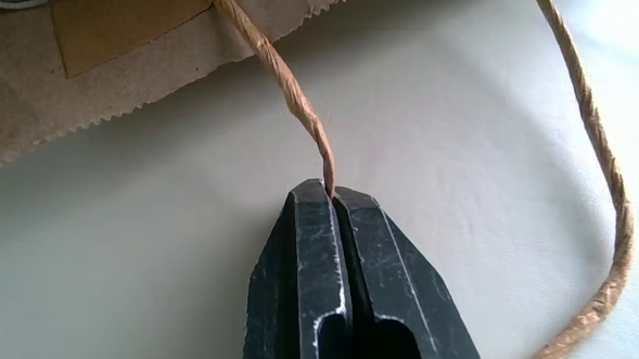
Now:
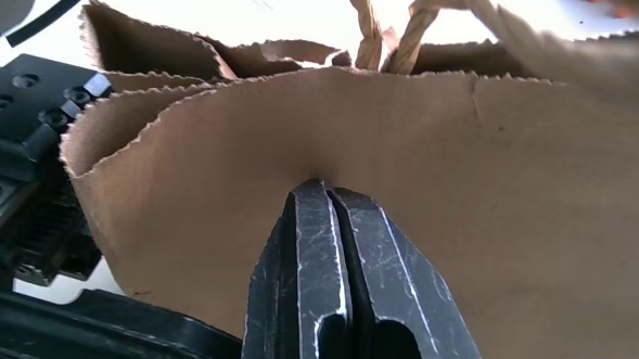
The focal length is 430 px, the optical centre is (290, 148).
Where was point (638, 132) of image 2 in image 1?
out of view
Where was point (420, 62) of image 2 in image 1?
moved
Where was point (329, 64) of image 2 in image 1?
moved
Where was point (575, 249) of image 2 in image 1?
out of view
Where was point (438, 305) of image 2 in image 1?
on the gripper
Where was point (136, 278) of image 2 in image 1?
out of view
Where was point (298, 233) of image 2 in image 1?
on the gripper
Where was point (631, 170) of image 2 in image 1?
out of view
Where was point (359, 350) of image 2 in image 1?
on the gripper
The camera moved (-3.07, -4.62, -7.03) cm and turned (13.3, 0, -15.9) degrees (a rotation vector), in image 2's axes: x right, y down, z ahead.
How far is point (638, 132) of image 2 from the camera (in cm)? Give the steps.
Same point in image 1: out of view, so can't triangulate
Estimated depth ≈ 8.7 cm
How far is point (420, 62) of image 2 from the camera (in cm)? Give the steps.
Same point in image 1: it moved, so can't triangulate
Estimated depth ≈ 9.1 cm
